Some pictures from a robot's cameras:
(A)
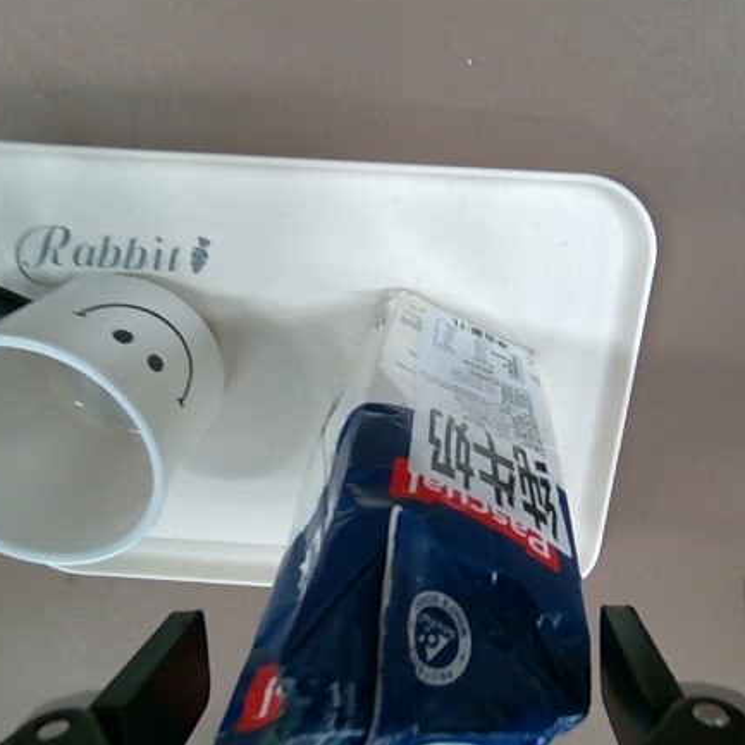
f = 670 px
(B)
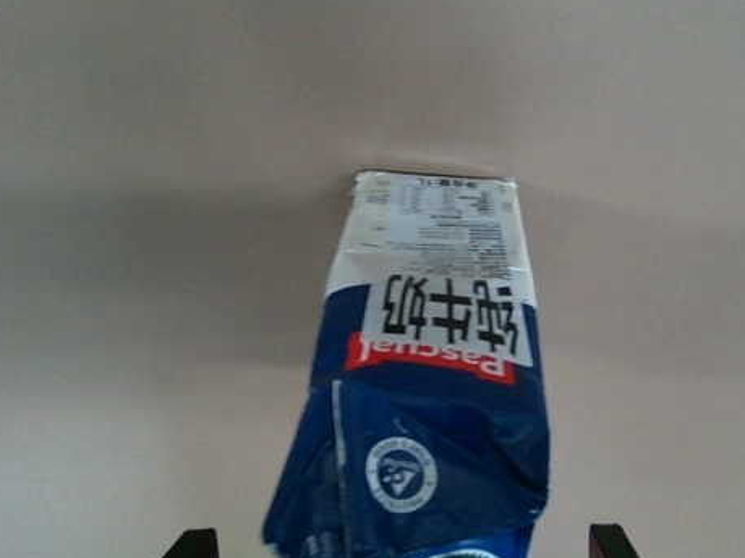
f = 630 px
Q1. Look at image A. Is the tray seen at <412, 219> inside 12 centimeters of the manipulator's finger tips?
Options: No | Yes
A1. No

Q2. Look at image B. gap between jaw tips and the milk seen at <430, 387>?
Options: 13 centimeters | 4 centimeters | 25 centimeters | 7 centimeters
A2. 4 centimeters

